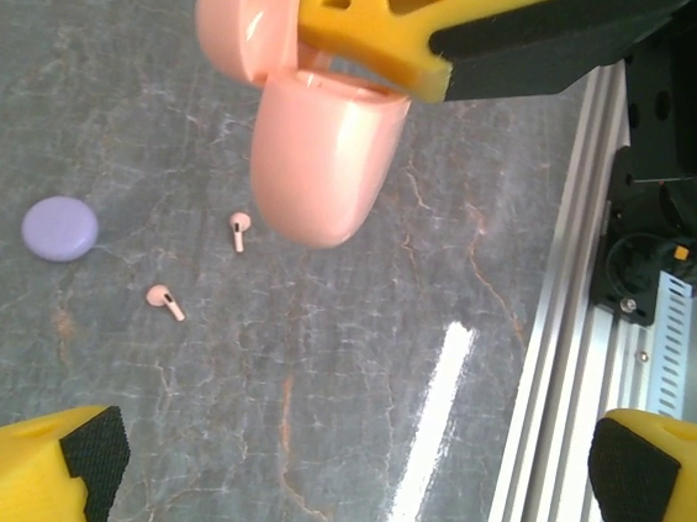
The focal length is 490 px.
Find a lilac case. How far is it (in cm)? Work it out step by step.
Location: (61, 226)
Endpoints: (59, 196), (59, 261)
Span in the image = 261 - 196 = 65 px
True span ≈ 4.8 cm
Depth = focal length * true span / span in the image = 490 * 4.8 / 65 = 36.2 cm
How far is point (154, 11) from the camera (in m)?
0.45
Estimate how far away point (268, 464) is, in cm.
35.4
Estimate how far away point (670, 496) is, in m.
0.07
